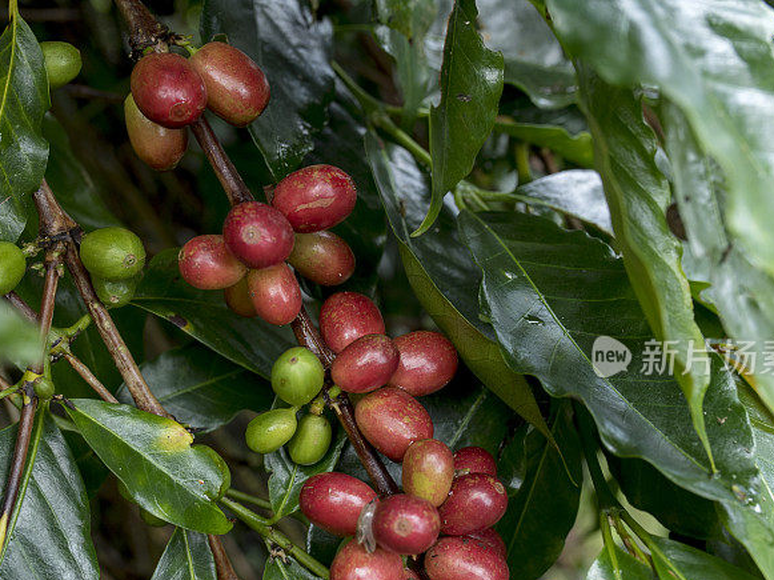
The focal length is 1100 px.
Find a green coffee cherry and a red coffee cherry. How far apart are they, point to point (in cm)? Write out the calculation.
Green coffee cherry: pixel (112, 254), depth ≈ 21.3 cm
Red coffee cherry: pixel (315, 198), depth ≈ 20.2 cm
Gap across the image ≈ 4.1 cm
Depth gap = 21.3 - 20.2 = 1.1 cm
Total distance = sqrt(gap across the image^2 + depth gap^2) = sqrt(4.1^2 + 1.1^2) = 4.2 cm
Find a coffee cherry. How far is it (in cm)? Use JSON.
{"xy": [231, 83], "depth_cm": 21.0}
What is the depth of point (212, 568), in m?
0.23
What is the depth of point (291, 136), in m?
0.24
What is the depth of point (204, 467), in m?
0.20
